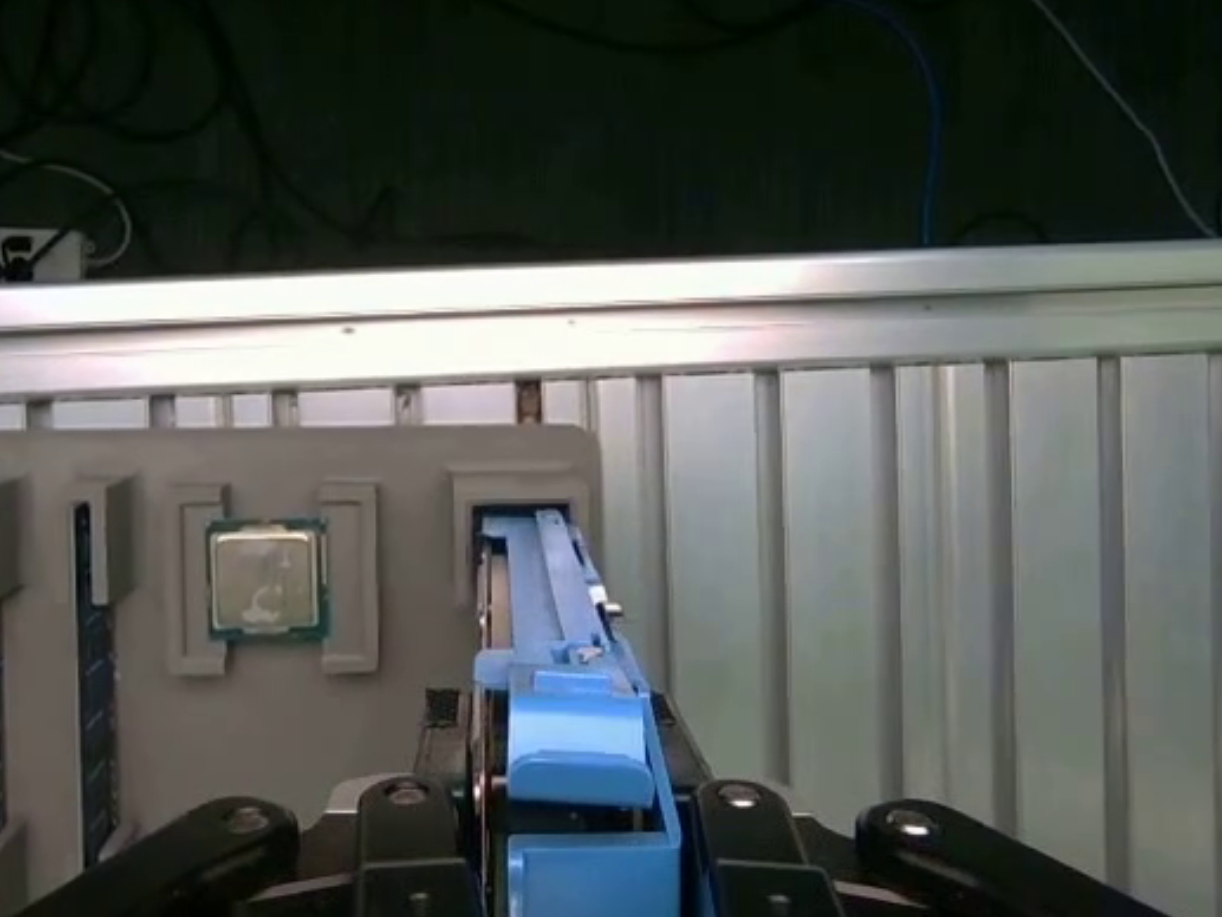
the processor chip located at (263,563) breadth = 3.5 cm
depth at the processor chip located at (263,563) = 28.7 cm
